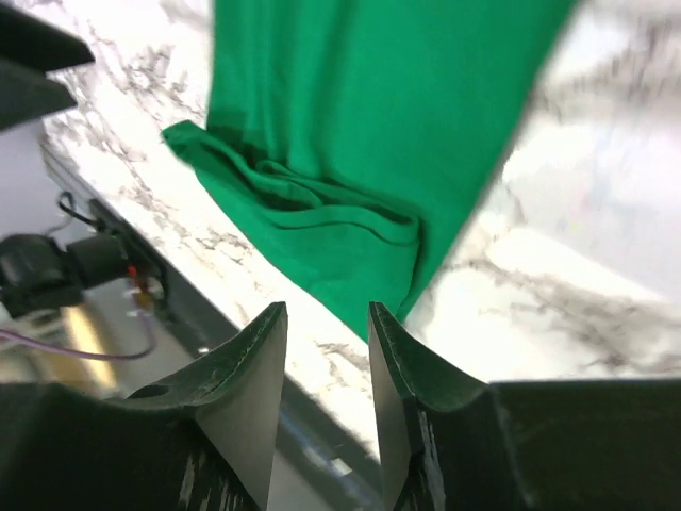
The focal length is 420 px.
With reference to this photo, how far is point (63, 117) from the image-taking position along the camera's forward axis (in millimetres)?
546

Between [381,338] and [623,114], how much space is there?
4.48 inches

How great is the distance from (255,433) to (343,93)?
0.17 metres

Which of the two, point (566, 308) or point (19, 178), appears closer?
point (566, 308)

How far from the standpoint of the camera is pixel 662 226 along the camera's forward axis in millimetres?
144

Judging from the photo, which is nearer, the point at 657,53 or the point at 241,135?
the point at 657,53

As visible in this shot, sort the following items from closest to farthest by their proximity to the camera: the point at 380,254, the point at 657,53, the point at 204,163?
the point at 657,53 < the point at 380,254 < the point at 204,163

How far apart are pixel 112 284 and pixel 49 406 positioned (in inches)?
28.46

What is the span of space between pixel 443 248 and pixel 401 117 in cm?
6.4

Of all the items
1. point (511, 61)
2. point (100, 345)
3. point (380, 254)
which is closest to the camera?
point (511, 61)

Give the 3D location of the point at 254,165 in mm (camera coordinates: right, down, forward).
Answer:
(-53, -55, 251)

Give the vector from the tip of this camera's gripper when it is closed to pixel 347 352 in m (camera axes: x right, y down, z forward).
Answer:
(0.009, 0.048, 0.148)

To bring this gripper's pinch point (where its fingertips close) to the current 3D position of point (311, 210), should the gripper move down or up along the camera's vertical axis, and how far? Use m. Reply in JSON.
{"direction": "up", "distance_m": 0.045}

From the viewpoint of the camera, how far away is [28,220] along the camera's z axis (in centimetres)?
71.2

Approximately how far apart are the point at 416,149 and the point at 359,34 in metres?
0.06

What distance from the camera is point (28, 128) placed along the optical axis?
0.65 m

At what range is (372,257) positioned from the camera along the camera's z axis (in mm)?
219

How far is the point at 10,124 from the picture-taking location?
0.674ft

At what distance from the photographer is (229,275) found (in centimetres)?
38.1

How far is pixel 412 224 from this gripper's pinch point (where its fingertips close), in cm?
7.5

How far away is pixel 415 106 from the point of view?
0.18 metres

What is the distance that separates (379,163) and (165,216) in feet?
0.99

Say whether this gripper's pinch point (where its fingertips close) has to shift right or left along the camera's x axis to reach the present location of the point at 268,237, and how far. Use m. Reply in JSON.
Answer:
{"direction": "left", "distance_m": 0.039}

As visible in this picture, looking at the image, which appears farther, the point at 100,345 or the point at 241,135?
the point at 100,345

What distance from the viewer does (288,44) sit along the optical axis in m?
0.22

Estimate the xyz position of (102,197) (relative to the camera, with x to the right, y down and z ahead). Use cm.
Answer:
(-32.1, -8.0, 55.2)

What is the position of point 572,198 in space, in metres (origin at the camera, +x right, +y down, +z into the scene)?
(0.089, -0.023, 0.160)
